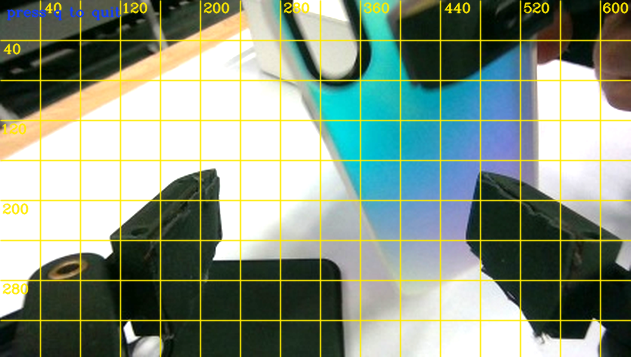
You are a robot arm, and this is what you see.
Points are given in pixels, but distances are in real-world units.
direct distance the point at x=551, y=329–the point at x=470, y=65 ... 7 centimetres.
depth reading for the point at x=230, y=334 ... 19 centimetres.
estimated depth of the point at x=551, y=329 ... 7 centimetres.
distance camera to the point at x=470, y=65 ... 9 centimetres.
